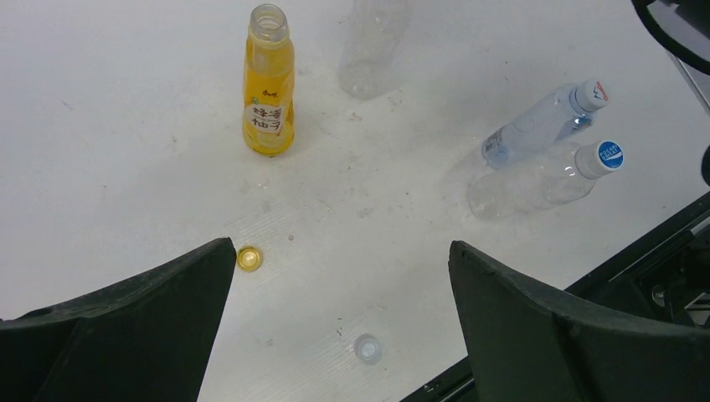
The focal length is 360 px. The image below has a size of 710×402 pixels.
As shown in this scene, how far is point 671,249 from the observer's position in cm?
55.6

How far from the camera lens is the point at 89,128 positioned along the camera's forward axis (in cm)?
44.1

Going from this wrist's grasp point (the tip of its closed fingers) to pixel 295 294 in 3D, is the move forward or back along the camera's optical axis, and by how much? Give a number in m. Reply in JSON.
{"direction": "forward", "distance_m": 0.296}

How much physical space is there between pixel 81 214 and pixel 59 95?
0.16 metres

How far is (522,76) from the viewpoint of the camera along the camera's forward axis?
573 millimetres

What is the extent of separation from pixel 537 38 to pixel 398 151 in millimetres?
328

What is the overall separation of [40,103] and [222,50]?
228mm

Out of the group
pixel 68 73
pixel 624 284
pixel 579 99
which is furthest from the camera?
pixel 624 284

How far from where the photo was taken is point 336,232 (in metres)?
0.47

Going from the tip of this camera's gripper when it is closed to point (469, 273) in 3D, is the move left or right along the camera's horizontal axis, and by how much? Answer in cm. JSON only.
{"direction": "right", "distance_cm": 4.5}

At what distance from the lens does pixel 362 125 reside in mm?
507

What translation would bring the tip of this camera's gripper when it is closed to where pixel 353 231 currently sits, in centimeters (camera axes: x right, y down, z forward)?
(0.6, 1.7, 32.5)

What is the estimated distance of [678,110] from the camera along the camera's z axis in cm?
61.8

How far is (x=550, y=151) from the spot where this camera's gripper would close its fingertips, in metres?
0.31

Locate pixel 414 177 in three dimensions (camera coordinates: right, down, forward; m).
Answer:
(0.086, -0.038, 0.505)

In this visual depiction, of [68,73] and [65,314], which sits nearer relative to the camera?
[65,314]

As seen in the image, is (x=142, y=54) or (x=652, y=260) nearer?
(x=142, y=54)

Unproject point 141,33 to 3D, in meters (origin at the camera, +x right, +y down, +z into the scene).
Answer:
(-0.283, -0.231, 0.479)

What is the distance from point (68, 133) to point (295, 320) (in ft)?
1.18

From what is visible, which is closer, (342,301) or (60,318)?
(60,318)

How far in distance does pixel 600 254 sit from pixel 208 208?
0.56 meters

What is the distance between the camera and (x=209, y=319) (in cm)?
12.5

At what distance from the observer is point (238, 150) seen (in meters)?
0.47

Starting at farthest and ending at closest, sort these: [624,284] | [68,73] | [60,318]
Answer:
[624,284] > [68,73] > [60,318]

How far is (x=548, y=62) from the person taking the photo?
0.59m

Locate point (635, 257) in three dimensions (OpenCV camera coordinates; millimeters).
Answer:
(428, 79, 543)

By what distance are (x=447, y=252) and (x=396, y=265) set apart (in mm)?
75
